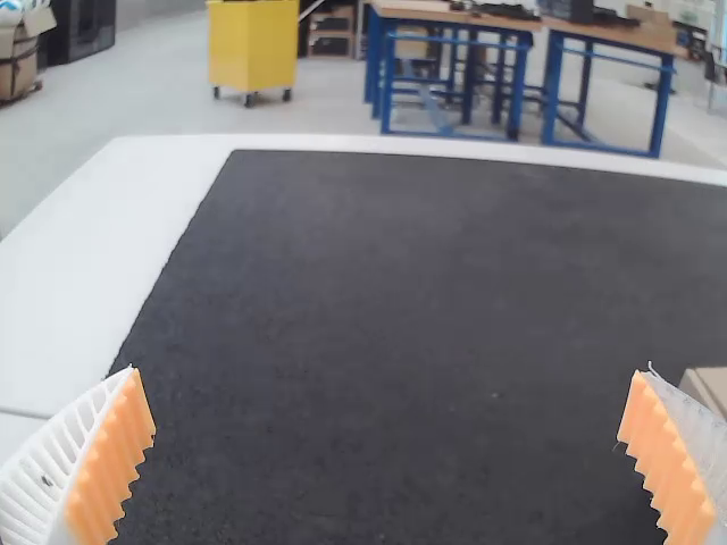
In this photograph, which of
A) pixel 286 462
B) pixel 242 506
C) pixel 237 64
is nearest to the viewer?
pixel 242 506

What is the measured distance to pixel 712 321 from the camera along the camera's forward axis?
0.56 m

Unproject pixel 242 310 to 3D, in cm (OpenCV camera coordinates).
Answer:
(-12.8, 2.3, 52.5)

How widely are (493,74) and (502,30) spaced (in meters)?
1.73

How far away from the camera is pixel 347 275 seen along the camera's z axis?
0.59 metres

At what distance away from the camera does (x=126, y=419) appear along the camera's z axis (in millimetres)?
112

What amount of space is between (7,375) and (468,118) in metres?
4.11

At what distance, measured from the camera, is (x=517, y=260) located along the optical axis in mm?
654

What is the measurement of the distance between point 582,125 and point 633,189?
342.4cm

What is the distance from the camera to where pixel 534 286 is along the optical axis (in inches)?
23.80

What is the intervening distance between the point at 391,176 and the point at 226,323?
43.0 centimetres

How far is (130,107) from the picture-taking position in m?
4.54

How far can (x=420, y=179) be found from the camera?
865mm

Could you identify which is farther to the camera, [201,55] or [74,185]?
[201,55]

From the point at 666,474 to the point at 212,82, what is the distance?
524.8cm

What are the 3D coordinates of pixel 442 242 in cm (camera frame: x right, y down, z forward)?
(5.5, -4.5, 68.3)

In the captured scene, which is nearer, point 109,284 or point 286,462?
point 286,462

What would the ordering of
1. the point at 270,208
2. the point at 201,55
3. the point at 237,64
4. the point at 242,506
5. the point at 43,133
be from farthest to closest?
the point at 201,55 > the point at 237,64 > the point at 43,133 > the point at 270,208 > the point at 242,506

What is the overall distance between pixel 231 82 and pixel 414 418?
471.6cm

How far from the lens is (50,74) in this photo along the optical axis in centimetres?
629.7

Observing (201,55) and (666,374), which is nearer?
(666,374)

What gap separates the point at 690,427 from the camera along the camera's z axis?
0.10 metres

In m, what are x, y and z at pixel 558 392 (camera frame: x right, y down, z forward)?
(0.125, 0.082, 0.452)
